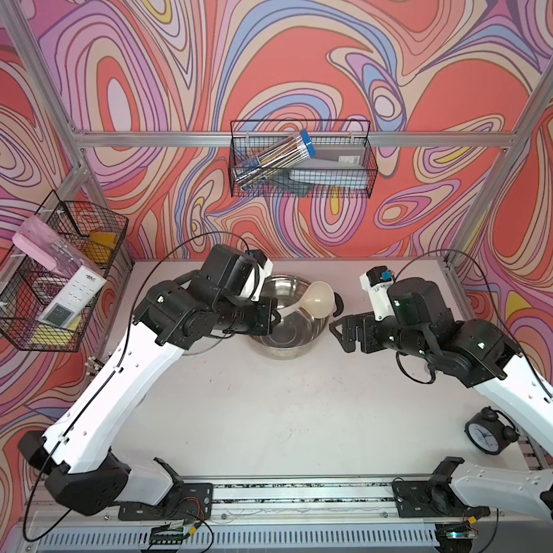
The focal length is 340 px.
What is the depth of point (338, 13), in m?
0.742
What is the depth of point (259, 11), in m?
0.726
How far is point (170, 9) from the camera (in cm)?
72.4
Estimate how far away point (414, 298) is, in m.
0.476
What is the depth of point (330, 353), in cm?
98.7
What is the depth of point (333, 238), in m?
1.210
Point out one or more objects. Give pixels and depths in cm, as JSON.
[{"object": "tube of straws blue cap", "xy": [296, 149], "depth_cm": 78.9}, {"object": "white remote control", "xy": [77, 289], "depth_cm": 69.2}, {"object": "yellow object in basket", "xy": [100, 245], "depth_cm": 79.3}, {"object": "pink box in basket", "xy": [49, 244], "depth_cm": 72.9}, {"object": "grey white box in basket", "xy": [344, 164], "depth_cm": 90.1}]
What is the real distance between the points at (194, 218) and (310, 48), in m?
0.591
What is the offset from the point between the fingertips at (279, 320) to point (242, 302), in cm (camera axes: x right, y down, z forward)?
-6.1, -4.0, -11.9
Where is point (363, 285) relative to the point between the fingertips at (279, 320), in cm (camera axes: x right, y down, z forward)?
15.3, -6.7, -3.7
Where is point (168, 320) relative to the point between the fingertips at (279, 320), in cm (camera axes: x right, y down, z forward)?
-13.8, -2.2, -24.7
